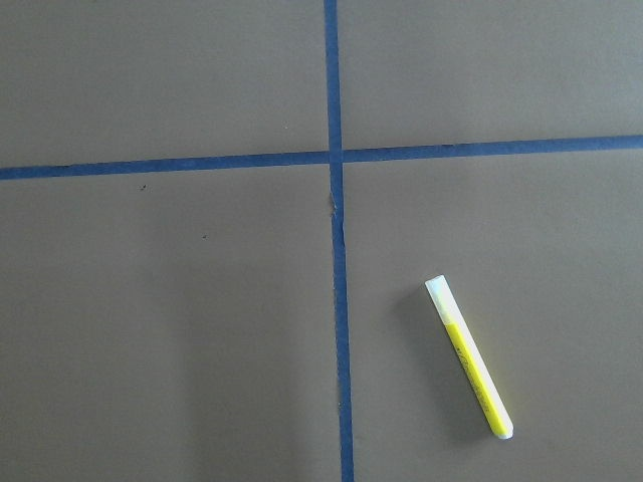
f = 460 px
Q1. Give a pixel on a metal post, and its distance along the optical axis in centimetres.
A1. I can't spot any metal post.

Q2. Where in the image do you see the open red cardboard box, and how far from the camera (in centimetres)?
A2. The camera can't see the open red cardboard box from here.

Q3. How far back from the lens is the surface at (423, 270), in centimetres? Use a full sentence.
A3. Relative to the camera, the surface at (423, 270) sits at a depth of 37.0 cm.

